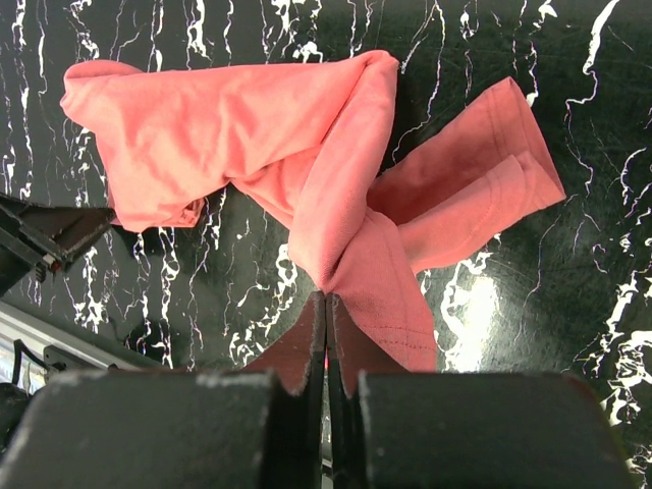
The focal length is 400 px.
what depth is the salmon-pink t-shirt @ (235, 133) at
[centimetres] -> 34.6cm
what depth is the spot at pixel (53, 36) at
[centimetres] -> 48.6cm
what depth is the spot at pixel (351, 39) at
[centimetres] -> 34.4cm
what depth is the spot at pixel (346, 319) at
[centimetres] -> 11.5cm
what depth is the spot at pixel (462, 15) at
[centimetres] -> 30.7cm
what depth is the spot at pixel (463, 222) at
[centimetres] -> 28.2cm
